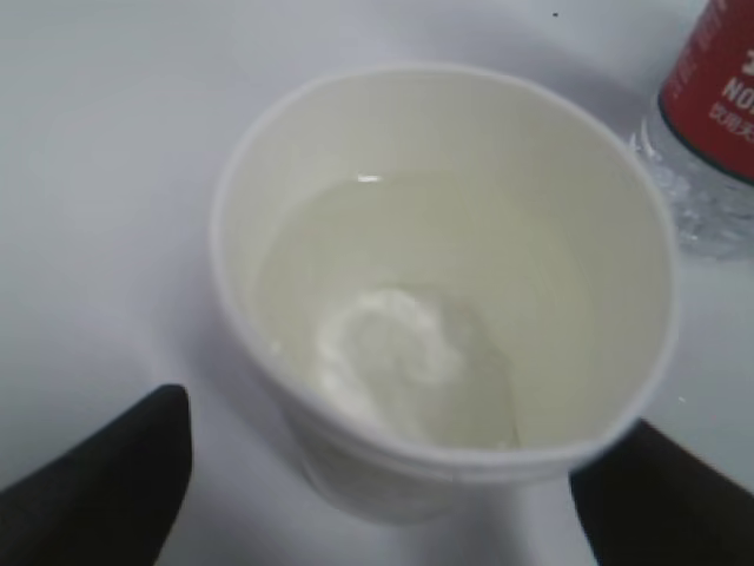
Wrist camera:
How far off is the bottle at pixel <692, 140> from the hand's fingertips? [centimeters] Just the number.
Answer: 13.2
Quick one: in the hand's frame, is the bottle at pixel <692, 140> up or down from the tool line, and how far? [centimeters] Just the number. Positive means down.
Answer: -4.4
